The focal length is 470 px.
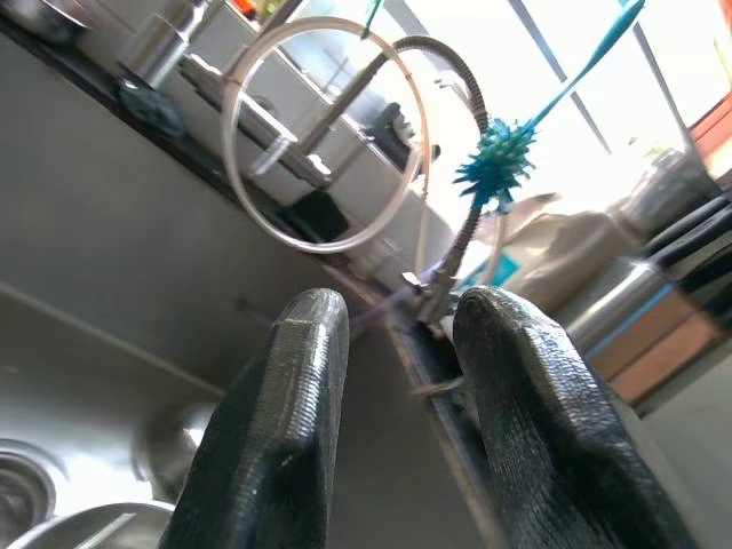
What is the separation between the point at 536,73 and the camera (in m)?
0.588

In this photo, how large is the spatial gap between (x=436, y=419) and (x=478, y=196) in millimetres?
211

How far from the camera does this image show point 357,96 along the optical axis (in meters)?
0.471

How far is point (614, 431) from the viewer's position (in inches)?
2.22

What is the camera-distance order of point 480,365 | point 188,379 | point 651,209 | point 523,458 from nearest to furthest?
point 523,458 < point 480,365 < point 651,209 < point 188,379

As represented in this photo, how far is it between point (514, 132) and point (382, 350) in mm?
276

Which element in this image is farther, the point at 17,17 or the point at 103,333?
the point at 103,333

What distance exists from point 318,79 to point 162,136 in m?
0.178

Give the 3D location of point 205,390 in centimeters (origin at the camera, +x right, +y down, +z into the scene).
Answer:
(-20.4, 14.7, 55.7)

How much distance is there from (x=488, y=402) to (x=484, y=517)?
1.038 feet

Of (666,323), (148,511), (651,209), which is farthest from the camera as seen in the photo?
(651,209)

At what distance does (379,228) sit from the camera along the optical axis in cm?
55.8

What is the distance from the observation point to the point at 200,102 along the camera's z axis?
1.484ft

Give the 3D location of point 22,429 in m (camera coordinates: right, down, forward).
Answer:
(-0.293, 0.133, 0.378)

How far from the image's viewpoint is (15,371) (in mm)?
408

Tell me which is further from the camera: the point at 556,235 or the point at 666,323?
the point at 556,235

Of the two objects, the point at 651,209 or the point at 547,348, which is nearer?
the point at 547,348

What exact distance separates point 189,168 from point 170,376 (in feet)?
0.821

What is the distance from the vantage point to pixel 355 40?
460mm

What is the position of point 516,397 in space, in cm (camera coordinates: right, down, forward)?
(2.2, 1.9, 6.9)

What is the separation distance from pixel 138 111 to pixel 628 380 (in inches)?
20.31

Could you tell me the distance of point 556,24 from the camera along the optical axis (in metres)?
0.564

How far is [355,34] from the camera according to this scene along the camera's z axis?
448 mm
